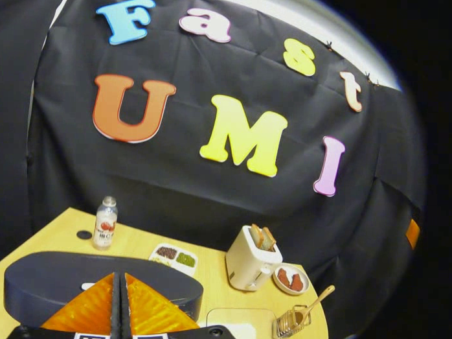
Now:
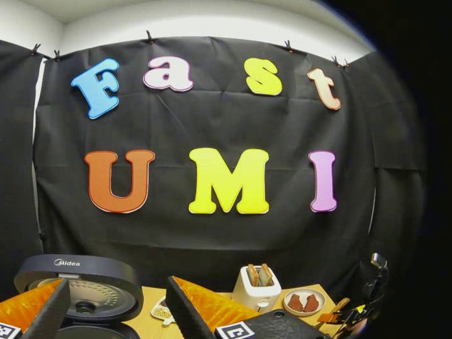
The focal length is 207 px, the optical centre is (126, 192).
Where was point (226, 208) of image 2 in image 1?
[237, 160]
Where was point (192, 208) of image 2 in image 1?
[203, 151]
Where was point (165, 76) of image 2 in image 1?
[203, 25]
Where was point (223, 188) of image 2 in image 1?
[238, 140]
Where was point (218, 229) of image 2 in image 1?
[224, 180]
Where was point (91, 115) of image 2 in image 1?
[112, 40]
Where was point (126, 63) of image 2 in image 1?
[163, 5]
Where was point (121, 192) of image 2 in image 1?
[130, 120]
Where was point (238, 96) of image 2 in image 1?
[272, 63]
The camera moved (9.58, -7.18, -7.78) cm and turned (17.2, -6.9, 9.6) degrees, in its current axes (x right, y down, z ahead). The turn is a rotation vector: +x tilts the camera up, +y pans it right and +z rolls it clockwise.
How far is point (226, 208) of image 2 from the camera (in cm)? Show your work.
In image 1: (237, 160)
Lens distortion: too large to triangulate
Estimated depth ≈ 74.7 cm
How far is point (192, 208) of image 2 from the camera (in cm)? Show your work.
In image 1: (203, 151)
Lens distortion: too large to triangulate
Estimated depth ≈ 79.0 cm
